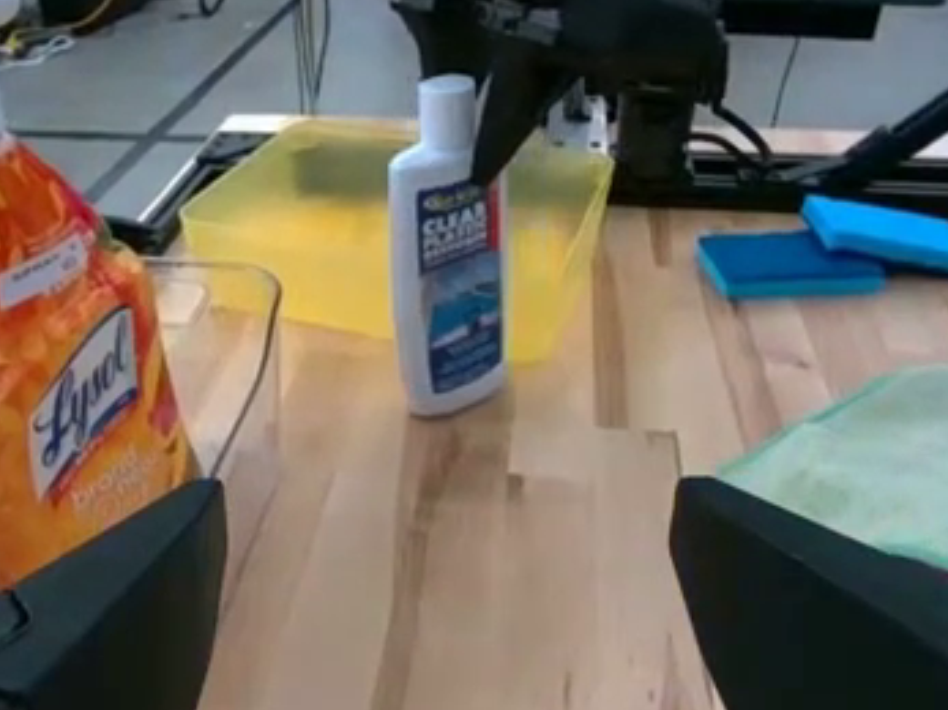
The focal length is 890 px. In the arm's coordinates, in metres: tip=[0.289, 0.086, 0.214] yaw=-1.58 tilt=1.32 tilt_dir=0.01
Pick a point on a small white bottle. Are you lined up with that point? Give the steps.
Small white bottle: at (446, 247)
Where the gripper would land, going straight down: below the picture
Error right in the picture ~ 0.016 m
Error up in the picture ~ 0.317 m
Picture right, in the arm's axes = (cos(yaw), sin(yaw)) = (cos(-1.58), sin(-1.58)) = (-0.009, -1.000)
Picture up, in the arm's axes = (-sin(yaw), cos(yaw)) = (1.000, -0.009)
Move = error right * picture right + error up * picture up = 0.016 * (-0.009, -1.000) + 0.317 * (1.000, -0.009) = (0.317, -0.019) m
Goal = tip + move = (0.289, 0.086) + (0.317, -0.019) = (0.606, 0.067) m
Length of the move = sqrt(0.317**2 + (-0.019)**2) = 0.318 m
Lined up (within 0.02 m)? 0.318 >= 0.02, so no
